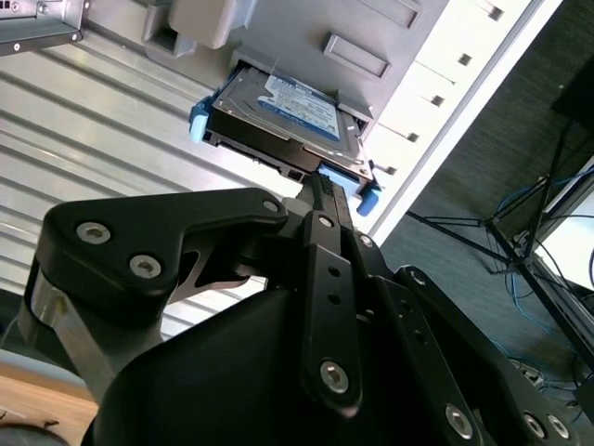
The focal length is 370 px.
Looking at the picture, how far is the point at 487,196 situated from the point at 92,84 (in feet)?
4.255

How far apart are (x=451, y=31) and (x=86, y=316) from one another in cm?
34.4

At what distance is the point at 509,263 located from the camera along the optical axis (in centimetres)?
102.9

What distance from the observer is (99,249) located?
0.071m

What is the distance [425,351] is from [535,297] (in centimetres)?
177.5

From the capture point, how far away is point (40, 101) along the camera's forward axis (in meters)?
0.356

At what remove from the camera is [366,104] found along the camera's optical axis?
33.7cm

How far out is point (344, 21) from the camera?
0.301 m

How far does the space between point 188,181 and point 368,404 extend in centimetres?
35.9

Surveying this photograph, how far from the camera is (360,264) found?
0.110 metres

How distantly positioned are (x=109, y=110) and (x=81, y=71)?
0.132 ft

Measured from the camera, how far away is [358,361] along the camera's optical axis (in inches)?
2.73

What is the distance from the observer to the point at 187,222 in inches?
3.50

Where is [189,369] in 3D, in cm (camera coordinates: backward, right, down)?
(-6.1, -1.8, 2.5)

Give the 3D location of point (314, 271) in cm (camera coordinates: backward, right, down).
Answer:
(-8.9, 0.4, 1.2)

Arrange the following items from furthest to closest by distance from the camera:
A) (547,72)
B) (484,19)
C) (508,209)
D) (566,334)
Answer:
1. (508,209)
2. (547,72)
3. (566,334)
4. (484,19)

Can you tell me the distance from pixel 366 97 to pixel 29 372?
3.091 feet

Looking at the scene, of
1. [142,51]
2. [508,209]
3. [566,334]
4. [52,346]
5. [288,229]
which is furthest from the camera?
[508,209]

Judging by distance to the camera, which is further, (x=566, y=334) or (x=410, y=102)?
(x=566, y=334)

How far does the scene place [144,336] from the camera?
0.236 ft

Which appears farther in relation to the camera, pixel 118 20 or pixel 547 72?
pixel 547 72

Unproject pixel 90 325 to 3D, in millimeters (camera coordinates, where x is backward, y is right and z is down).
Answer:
(-69, -39, 20)

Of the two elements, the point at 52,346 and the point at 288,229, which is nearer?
the point at 52,346
